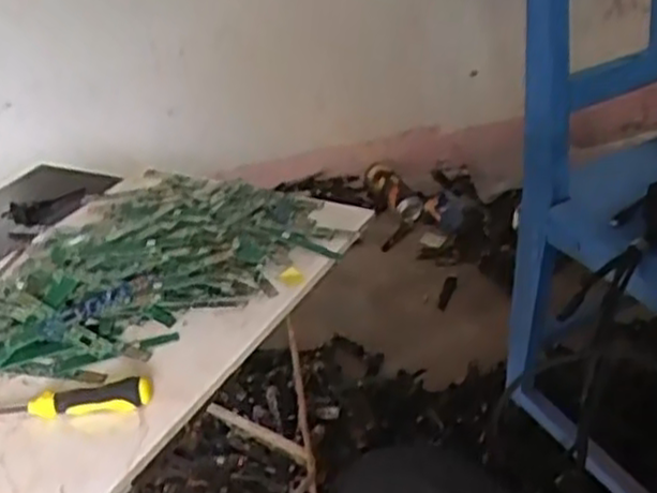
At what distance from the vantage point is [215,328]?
2.108ft

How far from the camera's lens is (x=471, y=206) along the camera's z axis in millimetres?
1319

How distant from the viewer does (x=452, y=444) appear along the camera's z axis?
3.098 ft

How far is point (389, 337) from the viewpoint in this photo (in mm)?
1214

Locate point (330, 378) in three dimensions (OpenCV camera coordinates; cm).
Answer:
(0.3, 18.9, 113.4)

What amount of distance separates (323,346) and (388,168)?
0.345 meters

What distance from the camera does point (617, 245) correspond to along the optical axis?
71.6 cm

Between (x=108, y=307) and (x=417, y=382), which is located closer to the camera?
(x=108, y=307)

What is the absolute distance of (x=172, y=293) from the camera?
65.0cm

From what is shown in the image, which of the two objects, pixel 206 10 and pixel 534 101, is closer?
pixel 534 101

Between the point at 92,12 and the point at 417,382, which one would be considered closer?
the point at 417,382

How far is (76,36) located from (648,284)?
3.474 ft

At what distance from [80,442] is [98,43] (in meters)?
0.977

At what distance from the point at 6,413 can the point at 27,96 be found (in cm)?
95.9

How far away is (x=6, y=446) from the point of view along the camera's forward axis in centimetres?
54.7

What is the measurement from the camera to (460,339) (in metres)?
1.212

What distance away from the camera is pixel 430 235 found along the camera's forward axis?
51.56 inches

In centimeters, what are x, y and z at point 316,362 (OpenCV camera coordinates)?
(-1.7, 17.1, 116.5)

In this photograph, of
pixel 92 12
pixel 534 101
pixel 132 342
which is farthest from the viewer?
pixel 92 12

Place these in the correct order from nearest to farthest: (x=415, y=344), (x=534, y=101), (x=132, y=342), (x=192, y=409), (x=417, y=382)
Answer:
1. (x=192, y=409)
2. (x=132, y=342)
3. (x=534, y=101)
4. (x=417, y=382)
5. (x=415, y=344)

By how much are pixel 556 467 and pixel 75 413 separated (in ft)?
1.847

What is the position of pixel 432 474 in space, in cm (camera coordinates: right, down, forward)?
(6.8, 14.8, 51.3)

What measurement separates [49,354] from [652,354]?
758mm
